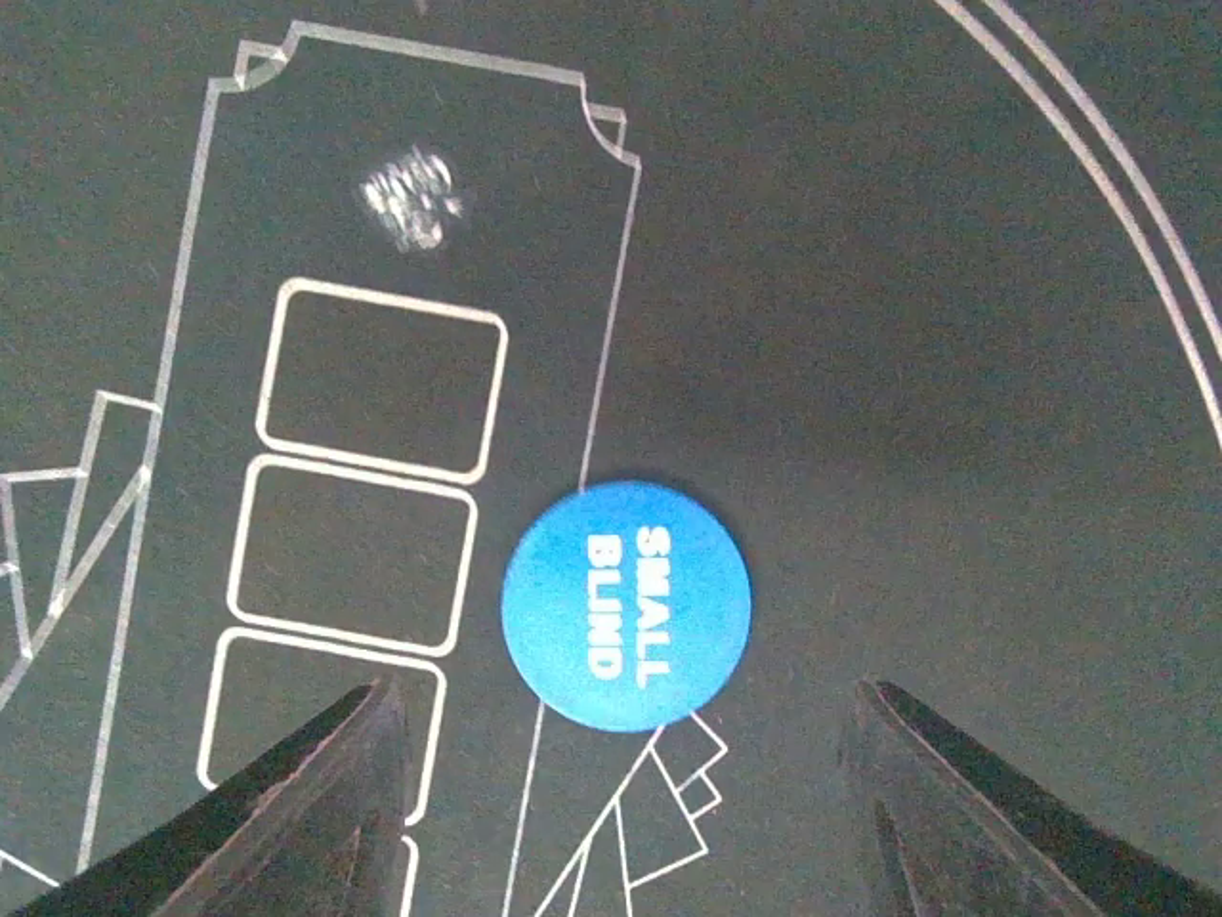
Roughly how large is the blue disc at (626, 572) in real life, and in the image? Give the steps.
True span: about 4.9 cm
Edge pixels: (626, 482), (626, 730)
Span in the image = 730 - 482 = 248 px
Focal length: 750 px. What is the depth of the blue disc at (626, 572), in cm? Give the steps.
Distance = focal length * true span / span in the image = 750 * 4.9 / 248 = 14.8 cm
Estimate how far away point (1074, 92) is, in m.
0.149
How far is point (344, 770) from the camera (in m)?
0.077
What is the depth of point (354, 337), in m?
0.148
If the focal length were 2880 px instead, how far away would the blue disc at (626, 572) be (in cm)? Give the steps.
Distance = focal length * true span / span in the image = 2880 * 4.9 / 248 = 56.9 cm
